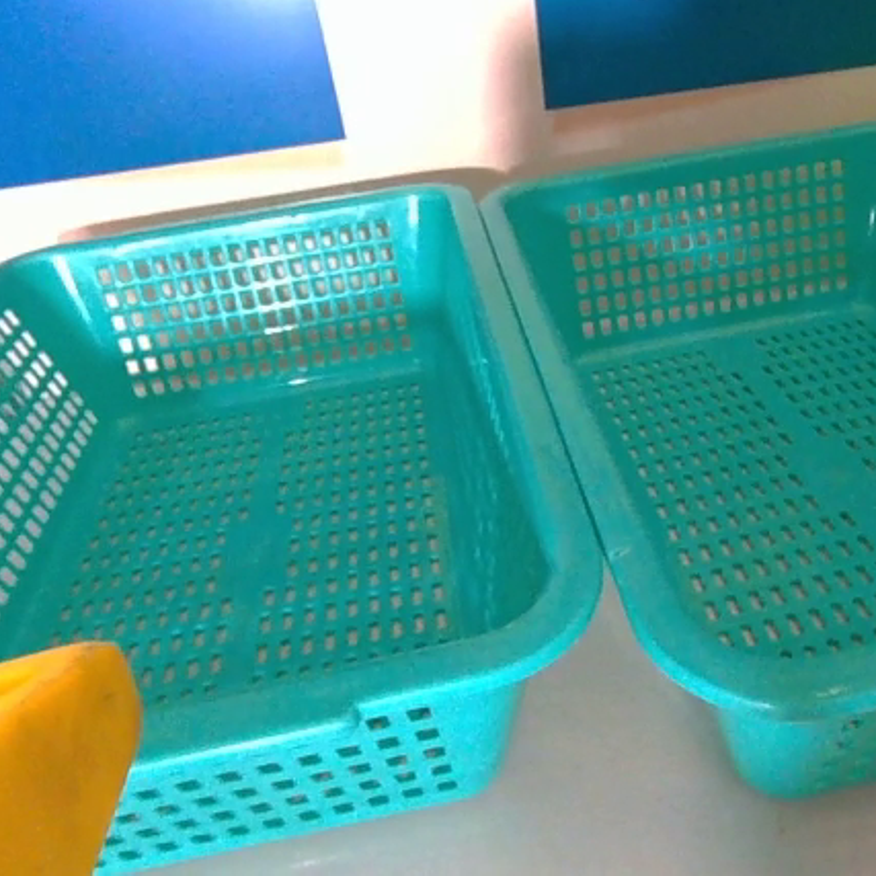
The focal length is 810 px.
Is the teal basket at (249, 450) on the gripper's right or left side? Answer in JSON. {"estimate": "left"}
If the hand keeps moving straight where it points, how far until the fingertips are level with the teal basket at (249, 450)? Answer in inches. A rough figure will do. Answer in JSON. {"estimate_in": 12}
